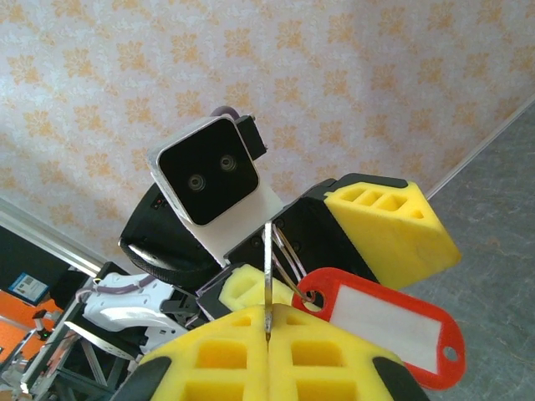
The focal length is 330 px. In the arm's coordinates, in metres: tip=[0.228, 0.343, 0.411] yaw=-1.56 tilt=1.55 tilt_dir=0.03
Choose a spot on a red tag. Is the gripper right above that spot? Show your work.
Red tag: at (384, 321)
Going straight down, the gripper lands: below the picture
Offset right in the picture ≈ 0.021 m
Offset up in the picture ≈ 0.001 m
Picture right, in the arm's axes = (cos(yaw), sin(yaw)) = (cos(-1.56), sin(-1.56)) = (0.011, -1.000)
Picture up, in the arm's axes = (-sin(yaw), cos(yaw)) = (1.000, 0.011)
Move = offset right · picture right + offset up · picture up = 0.021 · (0.011, -1.000) + 0.001 · (1.000, 0.011) = (0.001, -0.021) m
Target = tip + move = (0.228, 0.343) + (0.001, -0.021) = (0.229, 0.322) m
Distance to move = √(0.001² + (-0.021)²) = 0.021 m
Lined up (within 0.02 m)? 0.021 ≥ 0.02, so no
